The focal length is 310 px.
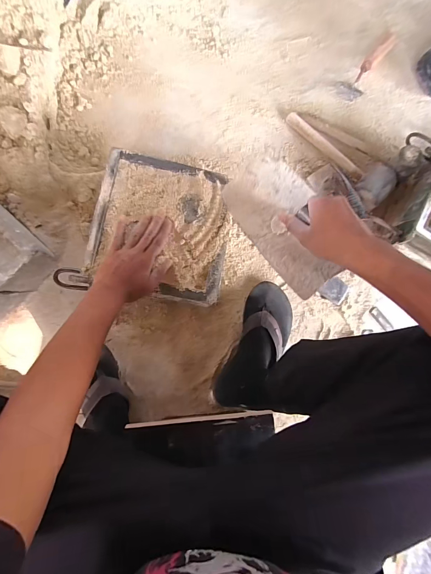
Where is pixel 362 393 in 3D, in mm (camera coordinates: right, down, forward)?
(183, 133, 387)

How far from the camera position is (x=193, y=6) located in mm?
728

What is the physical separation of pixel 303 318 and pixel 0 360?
640 millimetres

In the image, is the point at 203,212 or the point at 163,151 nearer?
the point at 203,212

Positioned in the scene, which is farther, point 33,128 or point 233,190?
point 33,128

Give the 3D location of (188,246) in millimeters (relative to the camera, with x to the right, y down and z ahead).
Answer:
(-48, -73, 554)

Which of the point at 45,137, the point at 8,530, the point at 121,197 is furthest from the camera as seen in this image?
the point at 45,137

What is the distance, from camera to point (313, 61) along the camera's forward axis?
74.8cm

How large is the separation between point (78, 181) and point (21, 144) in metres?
0.13

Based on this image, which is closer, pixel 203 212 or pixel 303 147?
pixel 203 212

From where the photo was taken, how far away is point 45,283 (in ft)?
2.11

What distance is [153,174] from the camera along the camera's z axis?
556 millimetres

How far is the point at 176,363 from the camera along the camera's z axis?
66.3 centimetres

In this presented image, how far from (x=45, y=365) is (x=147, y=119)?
1.916 ft

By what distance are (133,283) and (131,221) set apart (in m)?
0.12

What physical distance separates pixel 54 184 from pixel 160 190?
241mm

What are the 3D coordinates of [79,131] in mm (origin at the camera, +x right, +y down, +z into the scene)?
(-291, -334, 663)

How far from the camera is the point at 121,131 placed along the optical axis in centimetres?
68.3

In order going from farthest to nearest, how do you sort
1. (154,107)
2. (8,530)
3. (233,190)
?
(154,107) → (233,190) → (8,530)

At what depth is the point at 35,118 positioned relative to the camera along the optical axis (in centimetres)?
59.7

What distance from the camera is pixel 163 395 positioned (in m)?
0.66

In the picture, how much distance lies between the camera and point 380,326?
0.71 meters

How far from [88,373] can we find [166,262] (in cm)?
23.5
